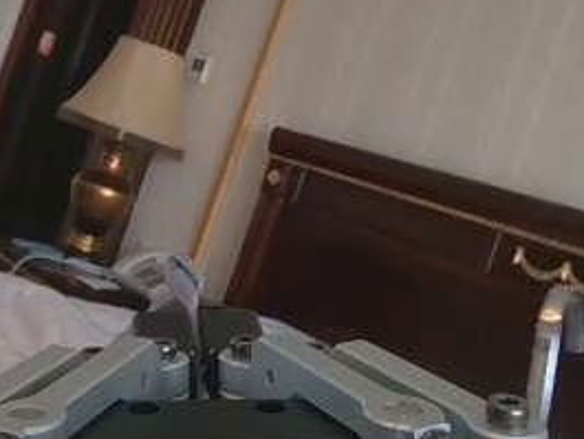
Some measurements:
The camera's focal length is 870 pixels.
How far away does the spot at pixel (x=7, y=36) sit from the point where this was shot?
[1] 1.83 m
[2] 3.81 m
[2] 3.81 m
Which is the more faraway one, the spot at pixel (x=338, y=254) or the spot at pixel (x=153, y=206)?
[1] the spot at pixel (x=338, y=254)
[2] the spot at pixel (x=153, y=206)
[2] the spot at pixel (x=153, y=206)
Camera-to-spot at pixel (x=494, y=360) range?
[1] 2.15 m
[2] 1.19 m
[1] 2.15 m
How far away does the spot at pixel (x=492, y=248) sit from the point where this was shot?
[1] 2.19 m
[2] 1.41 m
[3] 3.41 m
[1] 2.19 m
